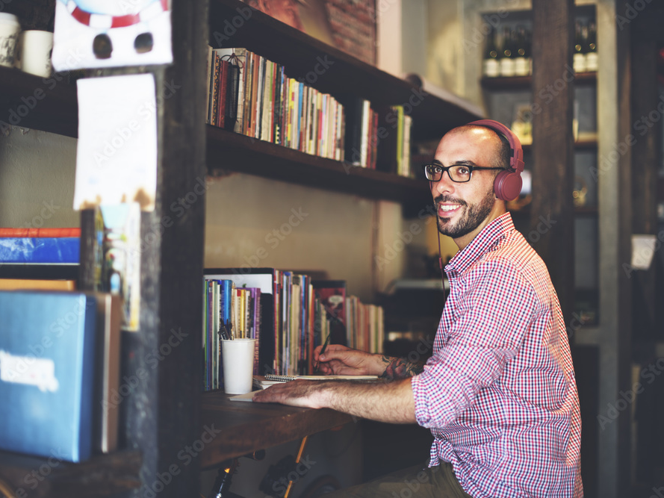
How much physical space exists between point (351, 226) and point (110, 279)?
7.33 feet

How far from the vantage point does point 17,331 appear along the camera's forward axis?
109cm

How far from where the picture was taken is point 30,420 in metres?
1.06

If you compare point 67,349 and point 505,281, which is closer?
point 67,349

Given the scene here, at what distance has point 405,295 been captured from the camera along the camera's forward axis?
3187 millimetres

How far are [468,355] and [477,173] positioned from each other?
0.66 metres

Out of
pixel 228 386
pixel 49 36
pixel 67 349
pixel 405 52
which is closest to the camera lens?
pixel 67 349

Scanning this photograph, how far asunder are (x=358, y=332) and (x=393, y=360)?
57 centimetres

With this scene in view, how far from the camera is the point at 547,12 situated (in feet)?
7.62

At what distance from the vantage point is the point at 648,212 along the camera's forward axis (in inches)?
160

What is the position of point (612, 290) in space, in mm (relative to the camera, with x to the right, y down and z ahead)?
(1725, 258, 3907)

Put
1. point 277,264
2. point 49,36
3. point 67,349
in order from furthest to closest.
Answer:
point 277,264 > point 49,36 > point 67,349

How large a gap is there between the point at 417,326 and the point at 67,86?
1.93 m

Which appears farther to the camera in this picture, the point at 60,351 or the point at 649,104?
the point at 649,104

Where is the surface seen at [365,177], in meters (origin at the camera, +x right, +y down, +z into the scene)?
(0.14, -0.29, 2.58)

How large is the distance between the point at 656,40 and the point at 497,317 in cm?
347

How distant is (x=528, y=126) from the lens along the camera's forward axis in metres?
4.17

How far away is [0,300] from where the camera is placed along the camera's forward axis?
1.11 metres

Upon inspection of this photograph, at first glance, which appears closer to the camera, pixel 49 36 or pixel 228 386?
pixel 49 36

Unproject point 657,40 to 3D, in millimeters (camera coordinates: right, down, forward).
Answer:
(2080, -1331, 4051)

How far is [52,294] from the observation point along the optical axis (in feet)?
3.46

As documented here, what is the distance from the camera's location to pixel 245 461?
2473 millimetres

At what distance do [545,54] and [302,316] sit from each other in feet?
4.28
